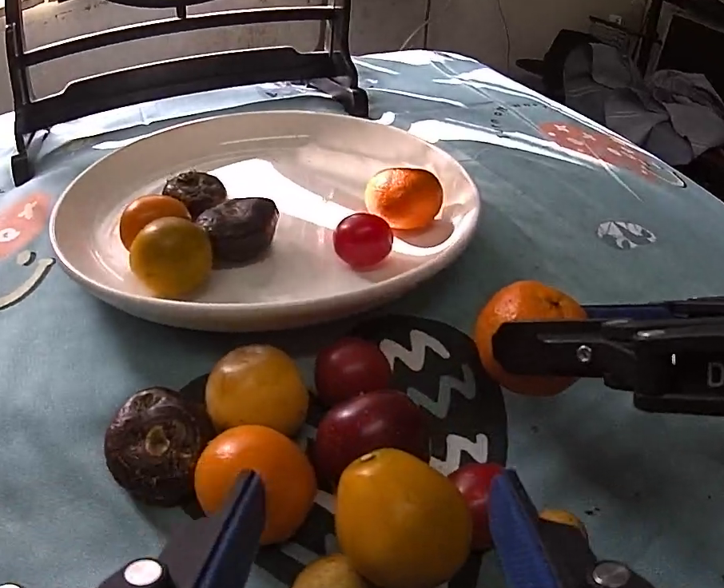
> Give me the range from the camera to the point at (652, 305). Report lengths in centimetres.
roughly 17.0 centimetres
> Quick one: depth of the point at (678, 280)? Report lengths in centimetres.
roughly 28.1 centimetres
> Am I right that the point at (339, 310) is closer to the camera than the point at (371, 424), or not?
no
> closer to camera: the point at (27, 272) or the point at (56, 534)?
the point at (56, 534)
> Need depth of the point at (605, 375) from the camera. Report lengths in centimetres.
roughly 12.8 centimetres
